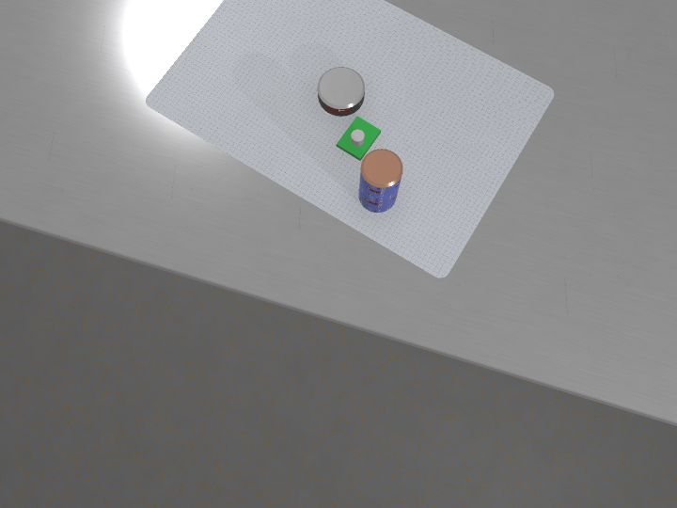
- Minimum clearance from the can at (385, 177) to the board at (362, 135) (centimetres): 3.9 centimeters
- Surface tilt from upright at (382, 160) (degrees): 90°
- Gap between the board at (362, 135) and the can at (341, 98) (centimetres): 1.0 centimeters
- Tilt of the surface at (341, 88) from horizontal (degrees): 0°
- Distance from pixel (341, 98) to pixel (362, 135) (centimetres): 7.9 centimeters
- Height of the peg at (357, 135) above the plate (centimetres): 1.8 centimeters
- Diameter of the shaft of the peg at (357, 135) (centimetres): 2.3 centimeters
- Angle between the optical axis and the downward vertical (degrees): 16°
